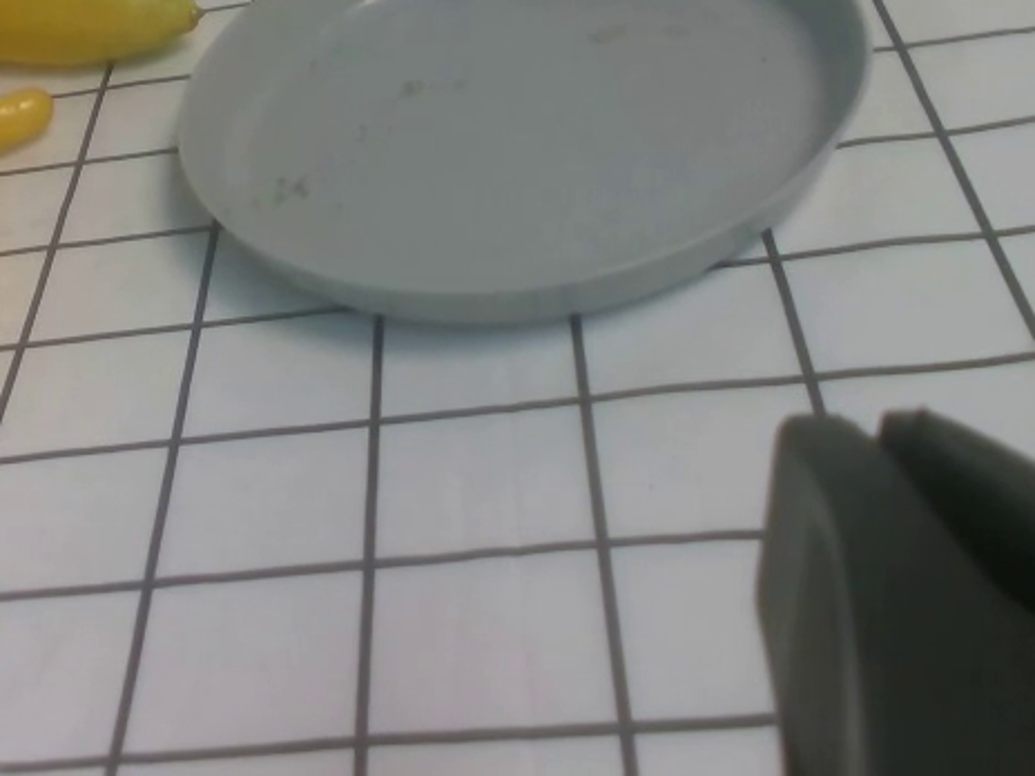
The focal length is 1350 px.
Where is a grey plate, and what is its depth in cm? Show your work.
Location: (520, 108)
Opposite edges: (178, 159), (865, 61)
Apparent size = √((865 - 178)² + (159 - 61)²) = 694 px
Actual size ≈ 18.4 cm
Depth = focal length · actual size / apparent size = 1350 · 18.4 / 694 = 35.8 cm
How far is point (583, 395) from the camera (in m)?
0.308
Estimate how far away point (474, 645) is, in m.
0.266
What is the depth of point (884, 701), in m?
0.074
